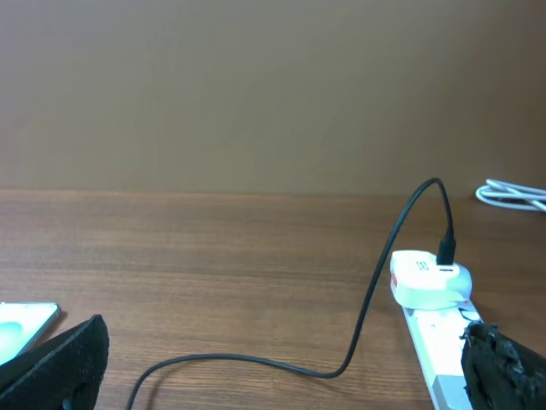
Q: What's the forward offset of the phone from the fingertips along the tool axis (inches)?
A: 7.5 inches
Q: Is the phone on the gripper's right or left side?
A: left
